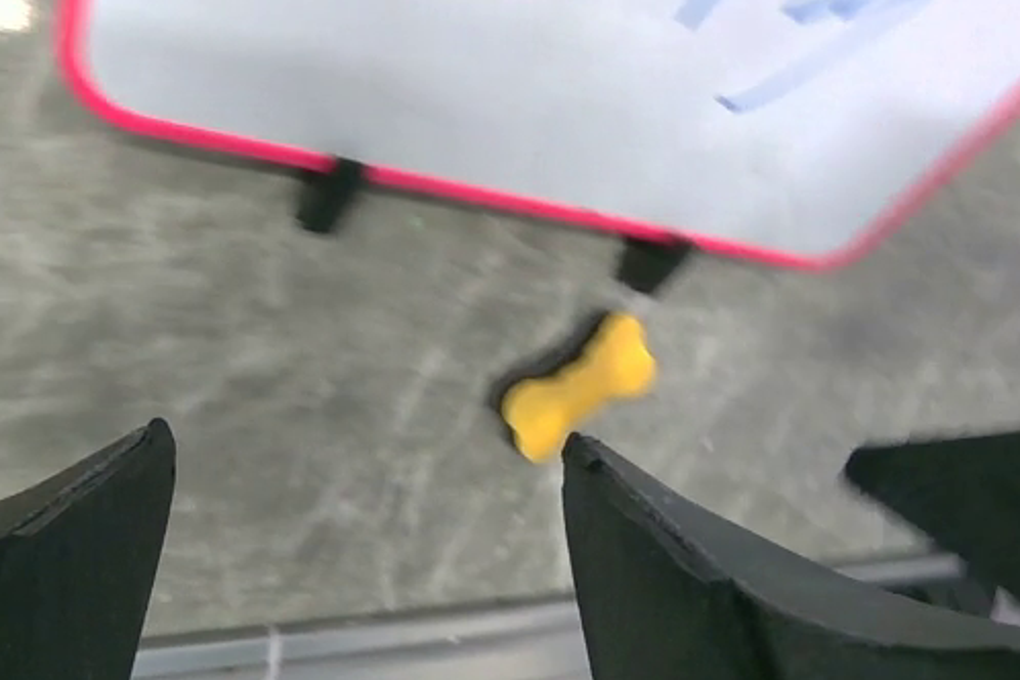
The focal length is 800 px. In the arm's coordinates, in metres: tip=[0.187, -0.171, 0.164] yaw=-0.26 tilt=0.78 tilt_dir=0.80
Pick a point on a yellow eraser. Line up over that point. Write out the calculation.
Yellow eraser: at (613, 367)
Going straight down, the gripper lands at: (195, 315)
Offset right in the image ≈ 0.171 m
Offset up in the image ≈ -0.031 m
Image right, in the arm's axes = (cos(yaw), sin(yaw)) = (cos(-0.26), sin(-0.26)) = (0.966, -0.257)
Image up, in the arm's axes = (-sin(yaw), cos(yaw)) = (0.257, 0.966)
Move = offset right × image right + offset up × image up = 0.171 × (0.966, -0.257) + (-0.031) × (0.257, 0.966) = (0.157, -0.074) m
Target = tip + move = (0.187, -0.171) + (0.157, -0.074) = (0.344, -0.245) m
Distance to move = √(0.157² + (-0.074)²) = 0.174 m
Already lined up (within 0.02 m)? 0.174 ≥ 0.02, so no
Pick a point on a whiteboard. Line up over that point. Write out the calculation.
Whiteboard: at (732, 52)
Going straight down, the gripper lands at: (195, 315)
Offset right in the image ≈ 0.166 m
Offset up in the image ≈ 0.091 m
Image right, in the arm's axes = (cos(yaw), sin(yaw)) = (cos(-0.26), sin(-0.26)) = (0.966, -0.257)
Image up, in the arm's axes = (-sin(yaw), cos(yaw)) = (0.257, 0.966)
Move = offset right × image right + offset up × image up = 0.166 × (0.966, -0.257) + 0.091 × (0.257, 0.966) = (0.184, 0.045) m
Target = tip + move = (0.187, -0.171) + (0.184, 0.045) = (0.371, -0.126) m
Distance to move = √(0.184² + 0.045²) = 0.189 m
Already lined up (within 0.02 m)? 0.189 ≥ 0.02, so no
